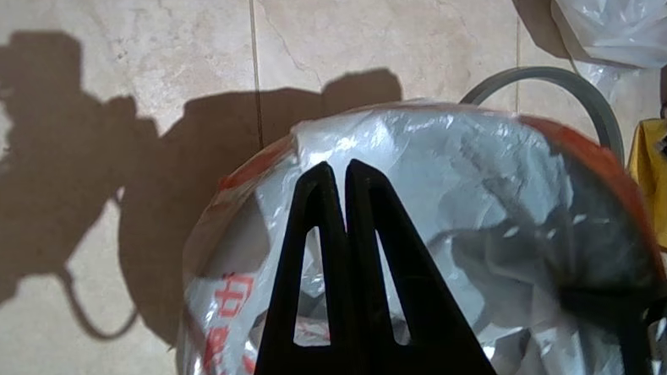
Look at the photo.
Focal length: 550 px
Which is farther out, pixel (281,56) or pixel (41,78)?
Pixel (281,56).

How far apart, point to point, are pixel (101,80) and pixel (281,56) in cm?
17.2cm.

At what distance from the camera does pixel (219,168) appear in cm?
53.3cm.

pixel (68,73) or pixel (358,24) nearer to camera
Pixel (68,73).

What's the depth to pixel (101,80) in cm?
49.1cm.

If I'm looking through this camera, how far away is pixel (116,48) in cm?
49.2cm.

